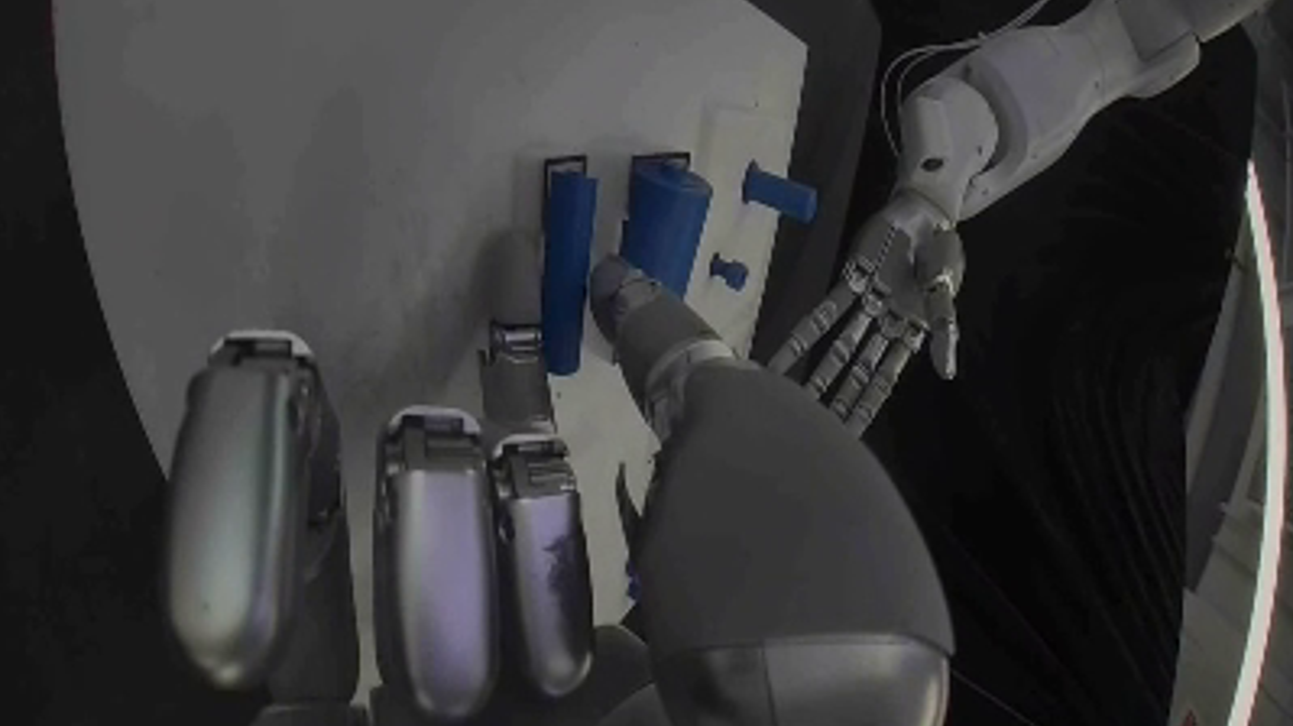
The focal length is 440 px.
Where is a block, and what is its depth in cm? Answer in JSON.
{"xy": [669, 218], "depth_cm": 15.2}
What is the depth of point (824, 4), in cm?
30.3
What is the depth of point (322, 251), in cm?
9.9
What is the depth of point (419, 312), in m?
0.13
